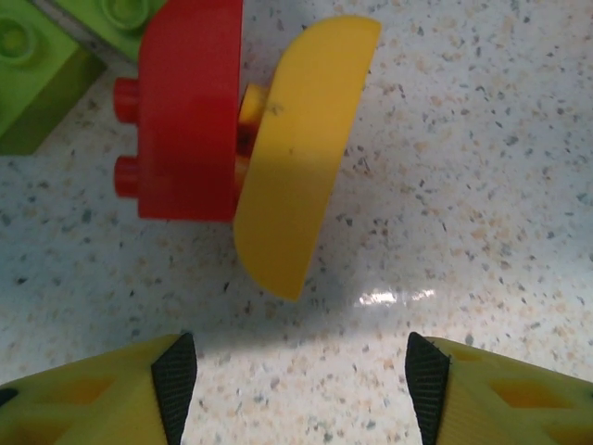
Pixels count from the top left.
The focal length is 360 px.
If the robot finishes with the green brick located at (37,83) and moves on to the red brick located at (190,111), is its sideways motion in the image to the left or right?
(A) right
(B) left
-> (A)
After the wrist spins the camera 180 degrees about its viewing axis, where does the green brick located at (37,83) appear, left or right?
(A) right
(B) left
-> (A)
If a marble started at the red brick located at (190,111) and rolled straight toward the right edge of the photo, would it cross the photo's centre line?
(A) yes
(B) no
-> (A)
